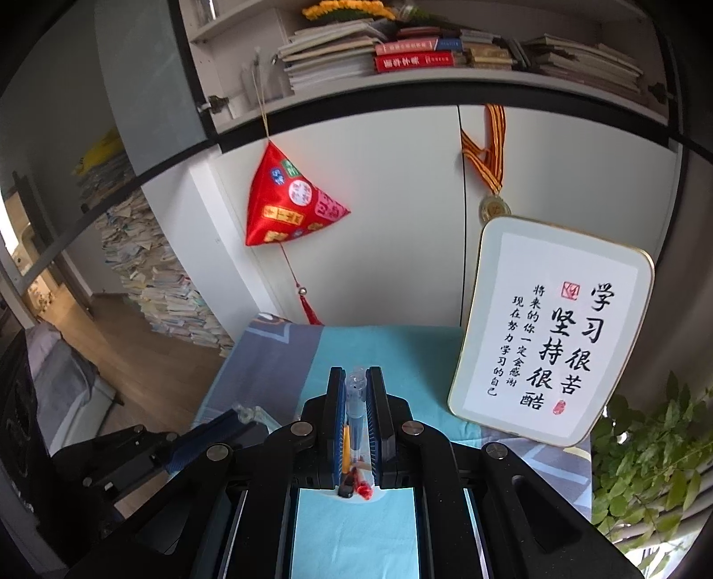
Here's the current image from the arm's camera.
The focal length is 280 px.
Need depth of the framed calligraphy board at x=553, y=343 from the camera. Give it in m. Number only.
0.221

Need depth of pixel x=183, y=460 from the camera. Give it in m. Number only.
0.107

Need depth of pixel x=338, y=177 from the camera. Give it in m. Number only.
0.486

Need depth of pixel x=363, y=361 from the camera. Give it in m. Number only.
0.410

Need depth of pixel x=157, y=413 from the camera. Give it in m. Number only.
1.005

